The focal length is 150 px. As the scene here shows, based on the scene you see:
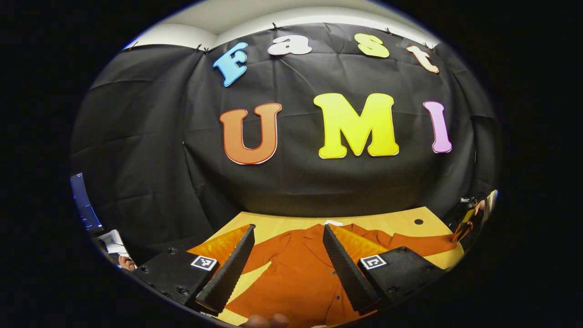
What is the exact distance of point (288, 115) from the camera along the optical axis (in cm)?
54.7

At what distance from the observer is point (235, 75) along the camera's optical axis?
1.829ft

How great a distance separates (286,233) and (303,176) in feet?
0.878

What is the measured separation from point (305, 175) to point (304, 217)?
0.255 m

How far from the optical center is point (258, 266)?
1.139 feet

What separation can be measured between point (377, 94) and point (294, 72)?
37.0 centimetres

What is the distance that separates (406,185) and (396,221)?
18.5 cm

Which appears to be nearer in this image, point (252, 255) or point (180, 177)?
point (252, 255)

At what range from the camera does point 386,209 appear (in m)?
0.554

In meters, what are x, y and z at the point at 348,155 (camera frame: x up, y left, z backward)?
(0.056, -0.217, -0.515)

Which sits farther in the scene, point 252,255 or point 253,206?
point 253,206

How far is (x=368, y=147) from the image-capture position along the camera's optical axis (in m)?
0.491

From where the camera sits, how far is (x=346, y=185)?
53.9 cm

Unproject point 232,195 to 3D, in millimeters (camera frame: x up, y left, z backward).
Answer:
(-156, 298, -691)

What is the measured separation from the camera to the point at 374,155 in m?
0.490

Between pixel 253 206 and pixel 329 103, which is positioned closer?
pixel 329 103

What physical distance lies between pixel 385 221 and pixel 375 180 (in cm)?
22.7

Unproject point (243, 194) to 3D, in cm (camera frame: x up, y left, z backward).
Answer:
(-14.5, 22.8, -66.6)

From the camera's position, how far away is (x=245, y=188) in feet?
2.099

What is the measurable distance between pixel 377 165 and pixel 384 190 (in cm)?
13.6

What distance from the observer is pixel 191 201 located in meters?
0.642
